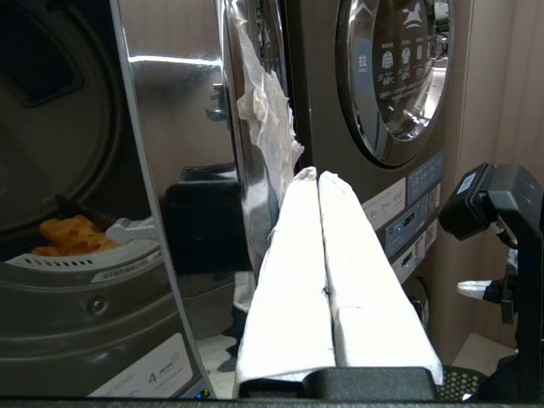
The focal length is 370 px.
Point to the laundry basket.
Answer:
[455,387]

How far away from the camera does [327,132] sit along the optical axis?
0.722 m

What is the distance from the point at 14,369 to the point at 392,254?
82.8 cm

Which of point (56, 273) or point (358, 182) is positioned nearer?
point (56, 273)

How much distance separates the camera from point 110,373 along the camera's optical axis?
18.03 inches

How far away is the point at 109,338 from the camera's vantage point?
46.0cm

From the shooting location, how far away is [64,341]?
426 millimetres

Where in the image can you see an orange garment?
[71, 235]

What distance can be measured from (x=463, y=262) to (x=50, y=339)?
151.3 cm

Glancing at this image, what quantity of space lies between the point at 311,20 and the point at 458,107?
0.722m

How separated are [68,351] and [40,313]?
0.055 meters

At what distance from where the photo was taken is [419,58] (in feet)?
3.044

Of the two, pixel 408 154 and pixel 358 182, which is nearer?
pixel 358 182

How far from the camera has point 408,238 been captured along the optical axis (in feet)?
3.444

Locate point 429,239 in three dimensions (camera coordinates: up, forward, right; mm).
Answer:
(-114, 1174, 500)

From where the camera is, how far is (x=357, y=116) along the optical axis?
0.756 metres

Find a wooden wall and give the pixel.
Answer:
(510, 85)

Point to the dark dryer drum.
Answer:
(5, 131)

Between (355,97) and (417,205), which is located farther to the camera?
(417,205)

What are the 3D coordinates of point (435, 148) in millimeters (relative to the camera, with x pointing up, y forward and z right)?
(164, 1077, 476)

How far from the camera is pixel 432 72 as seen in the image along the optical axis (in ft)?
3.240
